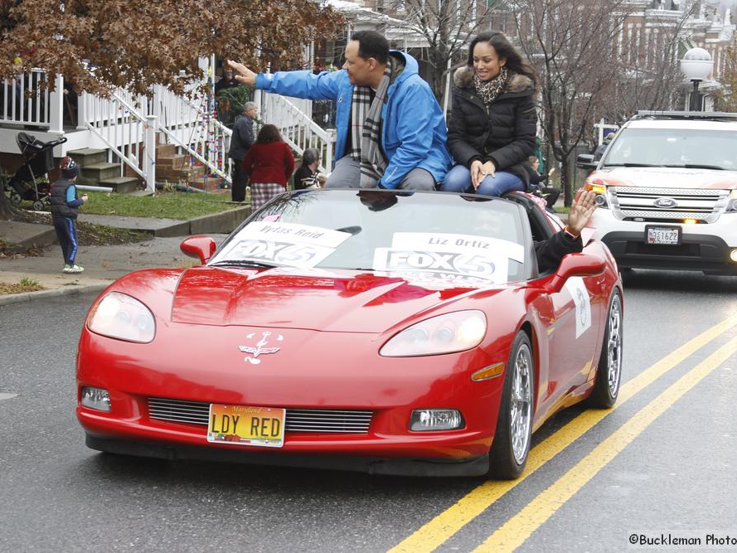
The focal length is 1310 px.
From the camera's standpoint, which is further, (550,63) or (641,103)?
(641,103)

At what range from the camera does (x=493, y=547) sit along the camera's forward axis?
16.0 feet

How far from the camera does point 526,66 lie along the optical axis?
28.8 ft

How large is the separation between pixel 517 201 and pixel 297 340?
2.26 m

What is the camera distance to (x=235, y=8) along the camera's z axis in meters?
16.2

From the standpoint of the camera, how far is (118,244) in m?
17.6

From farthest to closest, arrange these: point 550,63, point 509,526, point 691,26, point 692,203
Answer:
1. point 691,26
2. point 550,63
3. point 692,203
4. point 509,526

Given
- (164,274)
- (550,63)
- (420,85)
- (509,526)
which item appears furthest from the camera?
(550,63)

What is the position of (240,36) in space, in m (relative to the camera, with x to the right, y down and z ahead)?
(-1.59, -2.98, 16.38)

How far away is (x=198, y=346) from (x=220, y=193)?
63.7 feet

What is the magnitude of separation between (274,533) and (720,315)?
27.5ft

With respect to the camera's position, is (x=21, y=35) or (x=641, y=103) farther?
(x=641, y=103)

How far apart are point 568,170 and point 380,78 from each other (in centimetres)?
2287

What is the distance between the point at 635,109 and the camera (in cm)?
3852

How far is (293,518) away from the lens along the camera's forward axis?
16.9 ft

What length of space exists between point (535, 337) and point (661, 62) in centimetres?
3312

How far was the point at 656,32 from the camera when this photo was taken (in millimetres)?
42253

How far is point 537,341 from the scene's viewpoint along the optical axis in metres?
6.02

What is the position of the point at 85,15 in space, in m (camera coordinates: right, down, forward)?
(-3.19, -2.95, 14.89)

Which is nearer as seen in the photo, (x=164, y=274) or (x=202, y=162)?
(x=164, y=274)

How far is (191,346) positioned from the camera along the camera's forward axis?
543cm

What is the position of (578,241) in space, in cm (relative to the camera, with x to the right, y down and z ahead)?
(110, -18, 690)

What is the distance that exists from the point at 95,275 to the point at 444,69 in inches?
603
